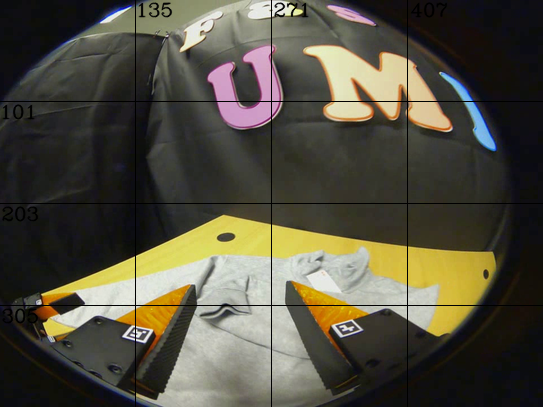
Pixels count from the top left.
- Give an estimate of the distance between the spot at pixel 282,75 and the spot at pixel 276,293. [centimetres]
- Approximately 59.6 cm
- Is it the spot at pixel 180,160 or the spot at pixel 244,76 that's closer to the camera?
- The spot at pixel 244,76
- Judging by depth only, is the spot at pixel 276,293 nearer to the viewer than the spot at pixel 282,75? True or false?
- True
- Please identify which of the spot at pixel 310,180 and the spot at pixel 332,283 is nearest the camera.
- The spot at pixel 332,283
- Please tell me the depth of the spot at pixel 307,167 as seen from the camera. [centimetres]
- Approximately 47.8 cm
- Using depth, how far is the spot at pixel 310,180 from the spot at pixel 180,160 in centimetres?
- Approximately 58.5 cm
